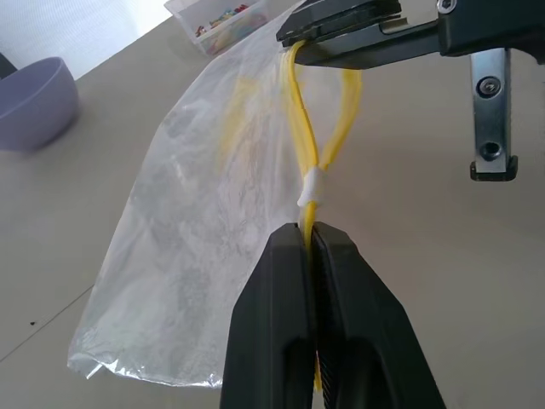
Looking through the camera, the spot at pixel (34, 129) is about 13.9 in away.
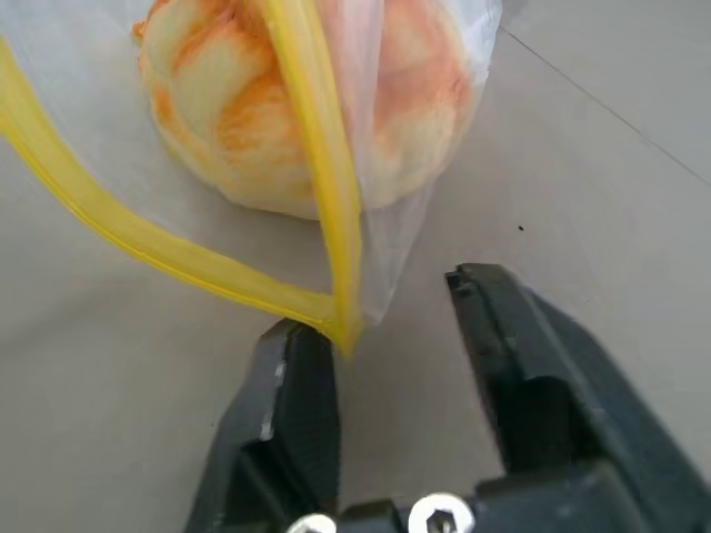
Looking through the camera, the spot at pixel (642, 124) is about 6.7 in away.
